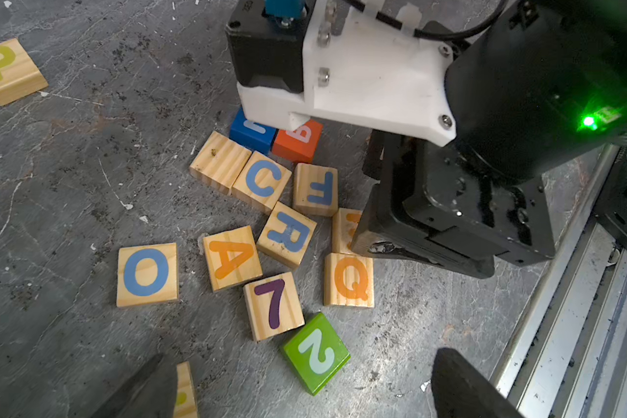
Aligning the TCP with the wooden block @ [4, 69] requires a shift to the left.
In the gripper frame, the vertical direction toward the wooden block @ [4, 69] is up.
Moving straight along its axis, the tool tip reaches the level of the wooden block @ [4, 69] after 14.8 cm.
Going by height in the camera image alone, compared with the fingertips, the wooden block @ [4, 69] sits higher.
